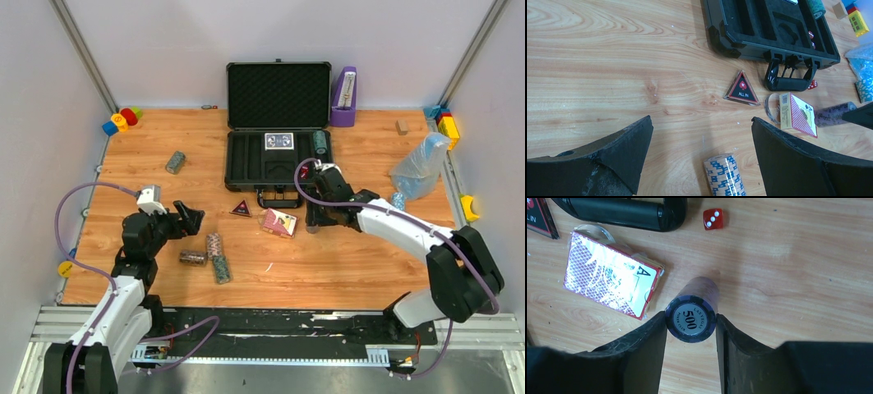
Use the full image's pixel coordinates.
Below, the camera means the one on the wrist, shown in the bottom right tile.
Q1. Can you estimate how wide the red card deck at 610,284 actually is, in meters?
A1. Around 0.090 meters across.

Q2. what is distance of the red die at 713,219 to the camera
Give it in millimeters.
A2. That's 156 millimeters.

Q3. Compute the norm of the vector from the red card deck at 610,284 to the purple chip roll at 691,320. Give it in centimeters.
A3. Estimated: 10.5 centimeters.

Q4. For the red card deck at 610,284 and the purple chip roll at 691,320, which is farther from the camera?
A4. The red card deck is the farther one.

